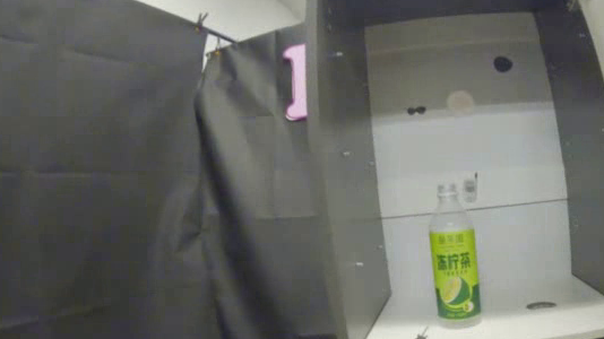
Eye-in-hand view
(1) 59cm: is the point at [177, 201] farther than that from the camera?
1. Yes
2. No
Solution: 1
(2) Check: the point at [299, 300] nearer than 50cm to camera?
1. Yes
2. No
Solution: 2
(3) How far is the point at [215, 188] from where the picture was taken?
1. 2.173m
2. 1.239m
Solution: 2
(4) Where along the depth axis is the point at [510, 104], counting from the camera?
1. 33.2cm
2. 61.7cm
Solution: 2
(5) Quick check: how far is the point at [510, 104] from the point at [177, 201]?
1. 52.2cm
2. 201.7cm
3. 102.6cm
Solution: 3
